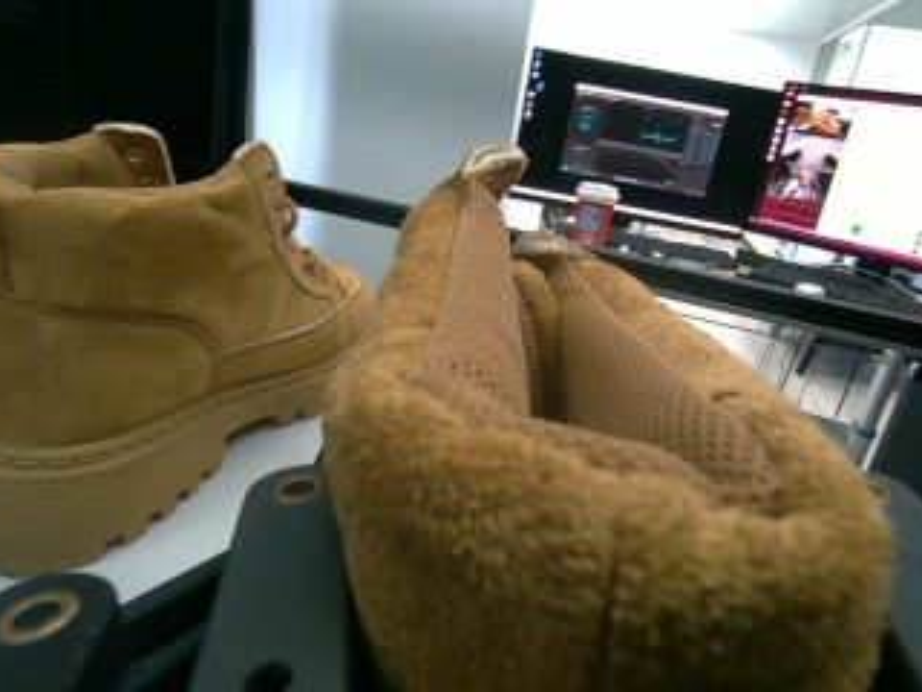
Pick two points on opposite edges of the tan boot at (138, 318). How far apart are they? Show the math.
Physical span ≈ 16.9 cm
Endpoints: (131, 536), (146, 127)
Apparent span = √((146 − 131)² + (536 − 127)²) = 409 px
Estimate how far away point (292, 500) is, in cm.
8.2
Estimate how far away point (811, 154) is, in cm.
144.7
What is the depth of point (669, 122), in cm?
150.3
